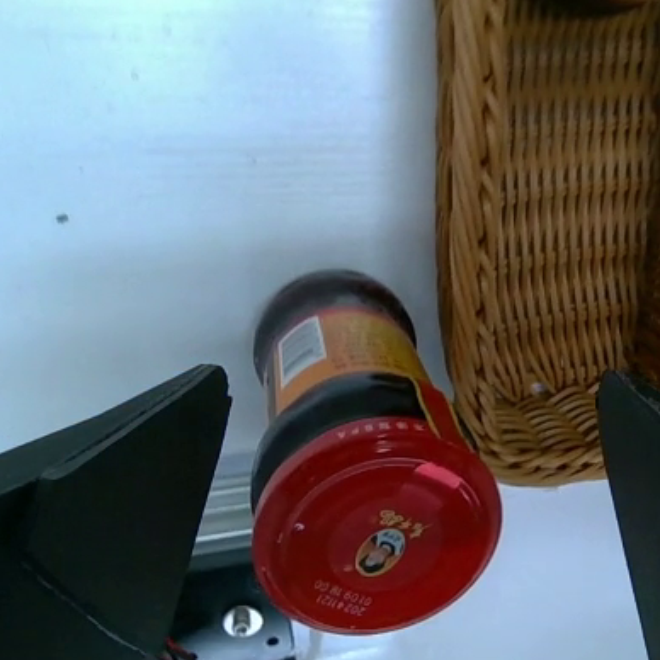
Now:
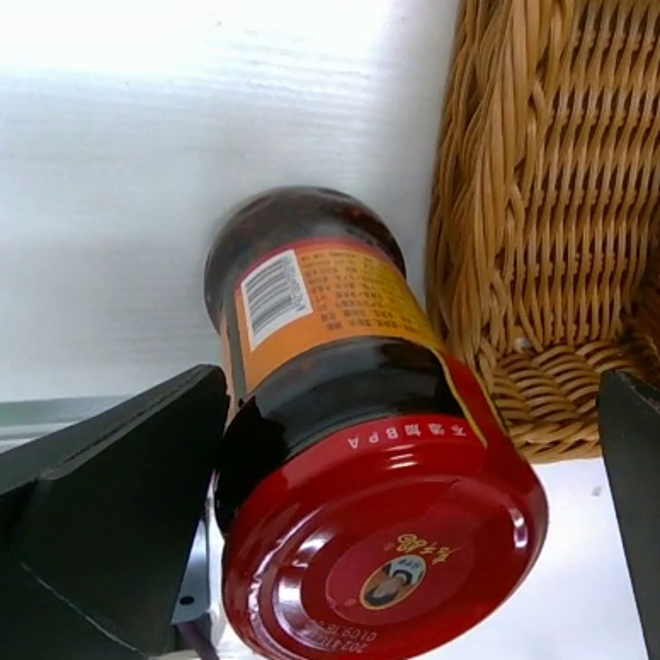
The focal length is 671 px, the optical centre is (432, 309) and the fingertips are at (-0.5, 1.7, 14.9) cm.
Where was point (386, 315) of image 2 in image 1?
[382, 358]
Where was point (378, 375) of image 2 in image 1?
[367, 393]
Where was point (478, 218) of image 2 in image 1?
[456, 283]
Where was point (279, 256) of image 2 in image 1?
[307, 320]
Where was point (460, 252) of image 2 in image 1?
[452, 312]
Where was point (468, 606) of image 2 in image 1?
[448, 577]
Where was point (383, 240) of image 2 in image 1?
[393, 308]
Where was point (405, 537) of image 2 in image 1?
[385, 512]
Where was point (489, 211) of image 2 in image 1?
[462, 277]
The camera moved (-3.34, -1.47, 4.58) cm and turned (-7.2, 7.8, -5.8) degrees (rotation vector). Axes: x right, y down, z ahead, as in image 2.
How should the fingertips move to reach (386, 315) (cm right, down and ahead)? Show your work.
Match in image 1: (382, 358)
Lens distortion: small
With the camera's turn undone = (382, 358) rotated by (7.2, -7.8, 5.8) degrees = (288, 264)
Disparity in x = 288 - 386 = -98 px
Pixels from centre = 288 - 432 = -144 px
Depth = (focal length × move right - pixels from centre × move ahead) / disparity = (671 × (-3.34) - (-144) × 4.58) / (-98) = (-2241.14 - (-659.52)) / (-98) = -1581.62 / (-98) = 16.1 cm
Right of the camera = (x - centre x) × depth / focal length = (386 - 432) × 16.1 / 671 = -1.1 cm
Down from the camera = (y - centre y) × depth / focal length = (315 - 309) × 16.1 / 671 = 0.1 cm
From the fingertips = (right, down, depth) - fingertips = (-1.1, 0.1, 16.1) - (-0.5, 1.7, 14.9) = (-0.6, -1.6, 1.2) cm
Would the fingertips close on that exact spot? no
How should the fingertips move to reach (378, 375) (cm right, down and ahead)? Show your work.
Match in image 1: (367, 393)
Lens distortion: small
With the camera's turn undone = (367, 393) rotated by (7.2, -7.8, 5.8) degrees = (270, 297)
Disparity in x = 270 - 378 = -108 px
Pixels from centre = 270 - 432 = -162 px
Depth = (focal length × move right - pixels from centre × move ahead) / disparity = (671 × (-3.34) - (-162) × 4.58) / (-108) = (-2241.14 - (-741.96)) / (-108) = -1499.18 / (-108) = 13.9 cm
Right of the camera = (x - centre x) × depth / focal length = (378 - 432) × 13.9 / 671 = -1.1 cm
Down from the camera = (y - centre y) × depth / focal length = (375 - 309) × 13.9 / 671 = 1.4 cm
From the fingertips = (right, down, depth) - fingertips = (-1.1, 1.4, 13.9) - (-0.5, 1.7, 14.9) = (-0.6, -0.3, -1.0) cm
Would the fingertips close on that exact spot? maybe
